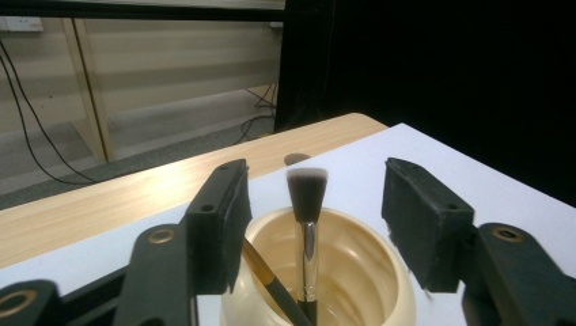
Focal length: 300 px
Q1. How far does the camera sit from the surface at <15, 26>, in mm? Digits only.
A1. 907

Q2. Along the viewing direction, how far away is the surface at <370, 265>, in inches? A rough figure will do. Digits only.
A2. 7

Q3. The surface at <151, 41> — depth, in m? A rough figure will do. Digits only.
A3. 1.23

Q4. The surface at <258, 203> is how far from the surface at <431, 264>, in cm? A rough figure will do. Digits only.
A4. 25

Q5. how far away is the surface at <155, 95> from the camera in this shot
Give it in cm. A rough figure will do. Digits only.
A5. 136

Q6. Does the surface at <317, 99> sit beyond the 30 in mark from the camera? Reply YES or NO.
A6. YES

